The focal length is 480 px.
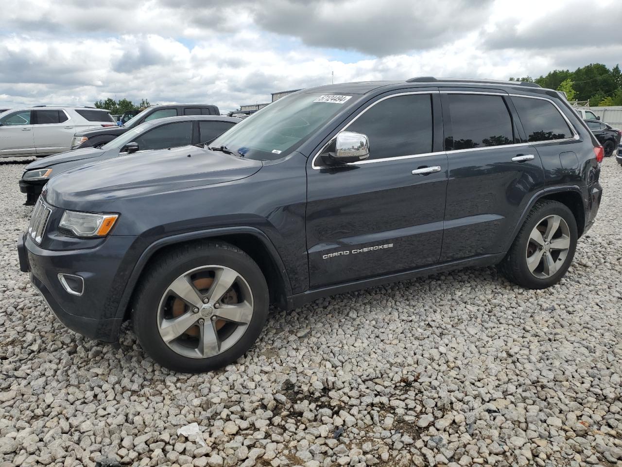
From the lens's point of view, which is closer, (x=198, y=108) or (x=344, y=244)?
(x=344, y=244)

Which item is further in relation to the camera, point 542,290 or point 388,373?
point 542,290

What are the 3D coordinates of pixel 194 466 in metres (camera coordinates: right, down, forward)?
(-0.59, 1.18, 2.43)

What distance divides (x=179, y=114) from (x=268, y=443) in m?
9.51

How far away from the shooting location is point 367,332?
3.74 m

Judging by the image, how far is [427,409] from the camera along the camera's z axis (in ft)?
9.34

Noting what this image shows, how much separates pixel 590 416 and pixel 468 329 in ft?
3.72

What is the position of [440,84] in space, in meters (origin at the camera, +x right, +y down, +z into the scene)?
(1.05, -1.21, 3.90)

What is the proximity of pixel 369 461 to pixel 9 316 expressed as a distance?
3196mm

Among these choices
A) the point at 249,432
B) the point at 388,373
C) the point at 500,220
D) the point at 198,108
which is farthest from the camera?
the point at 198,108

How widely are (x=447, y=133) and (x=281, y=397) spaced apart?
2.37 metres

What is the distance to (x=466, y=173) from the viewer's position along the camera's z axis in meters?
3.82

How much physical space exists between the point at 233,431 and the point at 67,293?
126 centimetres

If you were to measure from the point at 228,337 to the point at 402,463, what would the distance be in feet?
4.42

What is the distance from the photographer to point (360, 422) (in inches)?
109

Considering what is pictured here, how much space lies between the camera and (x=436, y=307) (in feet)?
13.7

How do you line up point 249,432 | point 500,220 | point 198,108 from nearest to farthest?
point 249,432, point 500,220, point 198,108

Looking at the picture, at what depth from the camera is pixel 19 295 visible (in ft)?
14.3

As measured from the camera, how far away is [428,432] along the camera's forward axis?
2.67 metres

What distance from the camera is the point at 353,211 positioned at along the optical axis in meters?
3.38

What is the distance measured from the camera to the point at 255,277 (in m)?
3.12

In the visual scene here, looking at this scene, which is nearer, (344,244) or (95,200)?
(95,200)

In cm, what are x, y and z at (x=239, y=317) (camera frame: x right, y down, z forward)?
(-47, 55, 314)
